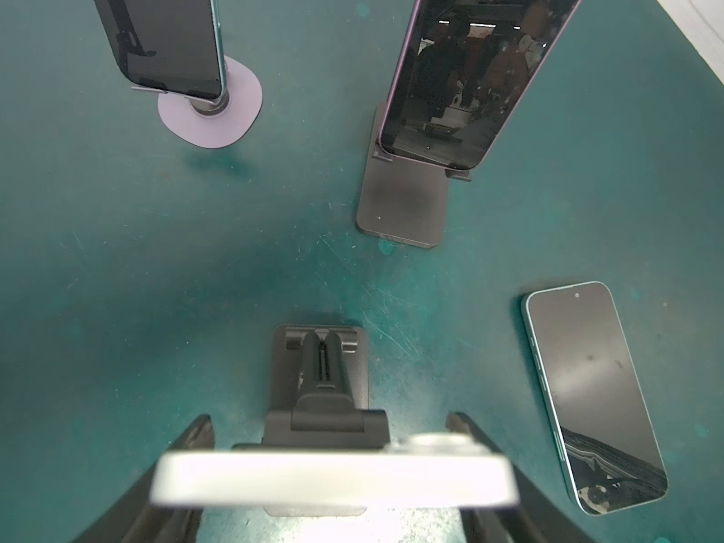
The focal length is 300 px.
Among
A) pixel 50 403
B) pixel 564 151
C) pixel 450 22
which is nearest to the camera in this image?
pixel 450 22

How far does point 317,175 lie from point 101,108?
18.9cm

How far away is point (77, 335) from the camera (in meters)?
0.20

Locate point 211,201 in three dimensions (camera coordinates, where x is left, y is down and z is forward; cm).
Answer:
(12.1, -5.3, 23.1)

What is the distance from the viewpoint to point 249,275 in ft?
0.74

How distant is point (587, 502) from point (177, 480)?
0.29 metres

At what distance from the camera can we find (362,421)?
119 mm

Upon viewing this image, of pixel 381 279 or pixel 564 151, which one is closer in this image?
pixel 381 279

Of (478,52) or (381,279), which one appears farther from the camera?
(381,279)

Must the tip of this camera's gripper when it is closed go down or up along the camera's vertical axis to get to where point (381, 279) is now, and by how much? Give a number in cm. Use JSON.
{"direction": "up", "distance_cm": 4.2}

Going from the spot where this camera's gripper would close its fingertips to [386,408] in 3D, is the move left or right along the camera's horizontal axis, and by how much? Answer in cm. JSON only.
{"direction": "right", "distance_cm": 2.7}

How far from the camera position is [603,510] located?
238mm

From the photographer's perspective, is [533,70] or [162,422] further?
[162,422]

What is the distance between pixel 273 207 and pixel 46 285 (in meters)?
0.17

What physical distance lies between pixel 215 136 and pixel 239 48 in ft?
0.28

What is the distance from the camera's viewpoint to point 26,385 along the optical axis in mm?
188

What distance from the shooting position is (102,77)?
23.3cm

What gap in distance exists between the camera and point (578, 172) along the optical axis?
11.48 inches

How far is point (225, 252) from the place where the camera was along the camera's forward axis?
0.23 meters

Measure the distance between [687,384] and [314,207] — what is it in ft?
1.05

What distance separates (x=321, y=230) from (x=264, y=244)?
0.05 metres

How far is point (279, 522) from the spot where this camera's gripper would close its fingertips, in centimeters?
15.9

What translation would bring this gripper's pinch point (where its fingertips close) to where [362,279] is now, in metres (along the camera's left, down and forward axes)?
(-0.010, -0.042, 0.147)

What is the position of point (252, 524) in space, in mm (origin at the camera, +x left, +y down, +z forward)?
(73, 156, 200)

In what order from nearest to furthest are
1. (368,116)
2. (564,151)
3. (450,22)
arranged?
1. (450,22)
2. (368,116)
3. (564,151)

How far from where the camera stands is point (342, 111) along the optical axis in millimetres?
265

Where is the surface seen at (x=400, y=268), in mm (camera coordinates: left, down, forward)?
(-29, -3, 248)
